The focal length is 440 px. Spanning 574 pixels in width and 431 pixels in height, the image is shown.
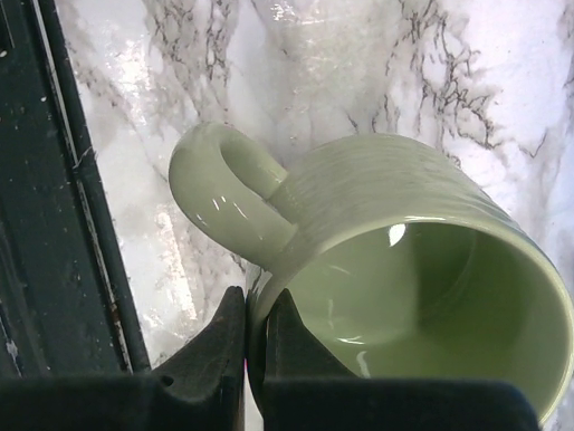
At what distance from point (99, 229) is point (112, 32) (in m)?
0.11

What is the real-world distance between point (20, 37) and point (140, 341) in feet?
0.60

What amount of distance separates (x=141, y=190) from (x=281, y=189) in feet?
0.40

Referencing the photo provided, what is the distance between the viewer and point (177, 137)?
243mm

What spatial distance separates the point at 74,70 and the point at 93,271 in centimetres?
11.3

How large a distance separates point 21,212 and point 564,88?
1.041 feet

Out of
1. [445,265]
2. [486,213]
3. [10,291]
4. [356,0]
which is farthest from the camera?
[10,291]

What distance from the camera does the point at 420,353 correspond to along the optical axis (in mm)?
173

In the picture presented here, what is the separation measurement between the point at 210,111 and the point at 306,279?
11.6 centimetres

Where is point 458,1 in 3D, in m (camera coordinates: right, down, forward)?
(0.091, -0.113, 0.237)

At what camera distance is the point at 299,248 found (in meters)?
0.11

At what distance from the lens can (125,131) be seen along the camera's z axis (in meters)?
0.24

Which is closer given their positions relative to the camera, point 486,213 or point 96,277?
point 486,213

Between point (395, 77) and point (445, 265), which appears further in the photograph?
point (395, 77)

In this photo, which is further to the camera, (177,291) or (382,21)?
(177,291)

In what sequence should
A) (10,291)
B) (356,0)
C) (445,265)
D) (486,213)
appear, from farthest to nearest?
(10,291), (356,0), (445,265), (486,213)

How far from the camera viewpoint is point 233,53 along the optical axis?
235 mm

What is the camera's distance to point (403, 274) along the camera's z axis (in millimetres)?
182

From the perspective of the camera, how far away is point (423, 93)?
24.7 centimetres

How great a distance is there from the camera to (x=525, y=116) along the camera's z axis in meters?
0.26

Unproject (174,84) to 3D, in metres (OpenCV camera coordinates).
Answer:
(-0.060, -0.070, 0.236)

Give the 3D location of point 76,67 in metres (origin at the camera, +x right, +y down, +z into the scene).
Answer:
(-0.110, -0.077, 0.230)

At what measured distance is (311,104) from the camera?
24.4cm
